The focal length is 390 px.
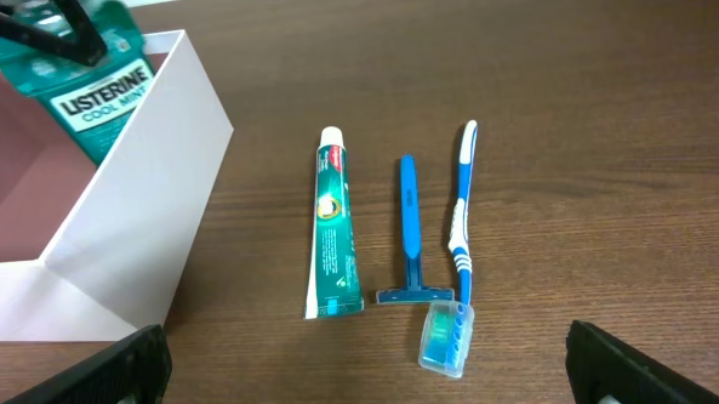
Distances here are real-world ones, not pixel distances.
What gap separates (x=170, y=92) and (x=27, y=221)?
0.178 meters

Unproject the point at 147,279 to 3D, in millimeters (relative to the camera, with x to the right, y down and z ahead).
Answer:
(-122, 45, 225)

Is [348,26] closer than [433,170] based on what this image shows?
No

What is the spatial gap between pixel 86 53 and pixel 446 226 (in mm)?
235

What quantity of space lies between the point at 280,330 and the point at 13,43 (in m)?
0.212

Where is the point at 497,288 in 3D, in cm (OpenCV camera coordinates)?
(7.9, 4.9, 22.4)

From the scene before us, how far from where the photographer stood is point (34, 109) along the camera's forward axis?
13.29 inches

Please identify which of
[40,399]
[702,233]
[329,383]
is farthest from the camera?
[702,233]

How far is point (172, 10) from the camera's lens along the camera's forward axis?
21.31 inches

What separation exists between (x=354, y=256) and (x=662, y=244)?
0.590 feet

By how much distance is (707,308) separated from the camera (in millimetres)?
202

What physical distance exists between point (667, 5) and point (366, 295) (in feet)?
1.369

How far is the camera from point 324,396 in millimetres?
200

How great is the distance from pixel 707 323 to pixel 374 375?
171 mm

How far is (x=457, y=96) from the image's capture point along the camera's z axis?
338 millimetres

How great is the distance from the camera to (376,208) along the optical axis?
273 millimetres

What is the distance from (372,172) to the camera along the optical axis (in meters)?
0.294

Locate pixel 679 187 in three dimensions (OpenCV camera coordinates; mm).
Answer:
(205, -9, 250)

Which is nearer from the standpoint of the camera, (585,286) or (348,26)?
(585,286)

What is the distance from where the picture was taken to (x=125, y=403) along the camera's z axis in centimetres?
8.2

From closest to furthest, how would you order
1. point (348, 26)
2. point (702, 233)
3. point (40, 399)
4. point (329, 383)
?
1. point (40, 399)
2. point (329, 383)
3. point (702, 233)
4. point (348, 26)

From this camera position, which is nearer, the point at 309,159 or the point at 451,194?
the point at 451,194

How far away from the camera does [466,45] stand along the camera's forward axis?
1.267ft
